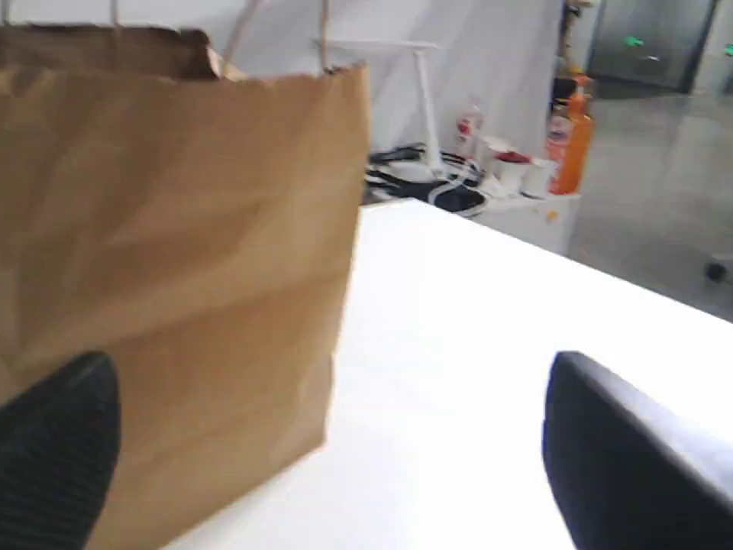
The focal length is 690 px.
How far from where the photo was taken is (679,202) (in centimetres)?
377.4

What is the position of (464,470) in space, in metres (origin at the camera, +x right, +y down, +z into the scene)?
(0.065, 0.129, 0.473)

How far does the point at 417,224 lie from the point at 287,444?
1.740 ft

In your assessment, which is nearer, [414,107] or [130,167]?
[130,167]

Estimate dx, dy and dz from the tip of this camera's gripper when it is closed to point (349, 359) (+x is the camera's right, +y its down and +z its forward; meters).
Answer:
(-0.009, 0.049, 0.463)

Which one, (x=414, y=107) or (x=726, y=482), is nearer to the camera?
(x=726, y=482)

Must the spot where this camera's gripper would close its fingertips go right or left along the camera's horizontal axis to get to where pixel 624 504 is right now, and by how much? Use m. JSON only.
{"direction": "right", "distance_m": 0.041}

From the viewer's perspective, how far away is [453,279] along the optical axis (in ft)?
2.512

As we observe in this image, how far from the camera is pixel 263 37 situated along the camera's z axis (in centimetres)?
140.5

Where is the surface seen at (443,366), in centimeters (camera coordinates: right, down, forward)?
(6.5, 7.7, 59.4)

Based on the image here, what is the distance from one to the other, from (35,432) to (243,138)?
0.224 m

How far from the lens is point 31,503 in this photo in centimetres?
8.6

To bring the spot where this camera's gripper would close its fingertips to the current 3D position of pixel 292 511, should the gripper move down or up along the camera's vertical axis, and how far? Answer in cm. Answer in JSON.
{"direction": "down", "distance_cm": 11.8}

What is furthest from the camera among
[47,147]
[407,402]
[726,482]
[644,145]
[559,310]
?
[644,145]

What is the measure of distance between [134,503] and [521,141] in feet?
5.099

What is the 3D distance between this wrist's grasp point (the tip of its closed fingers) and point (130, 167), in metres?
0.180

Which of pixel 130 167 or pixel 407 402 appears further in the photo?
pixel 407 402

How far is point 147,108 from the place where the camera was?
0.259 m

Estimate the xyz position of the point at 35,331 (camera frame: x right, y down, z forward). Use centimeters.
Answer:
(-13.2, 2.3, 27.1)

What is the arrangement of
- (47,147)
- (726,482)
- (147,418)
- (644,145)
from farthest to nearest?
(644,145) > (147,418) > (47,147) > (726,482)

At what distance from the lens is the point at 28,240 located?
0.260 m

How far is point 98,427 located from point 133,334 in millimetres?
203

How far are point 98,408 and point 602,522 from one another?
0.254 feet

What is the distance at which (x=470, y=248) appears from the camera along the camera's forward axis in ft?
2.831

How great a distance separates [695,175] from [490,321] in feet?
13.570

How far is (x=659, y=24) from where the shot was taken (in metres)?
6.202

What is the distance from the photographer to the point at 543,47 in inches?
73.86
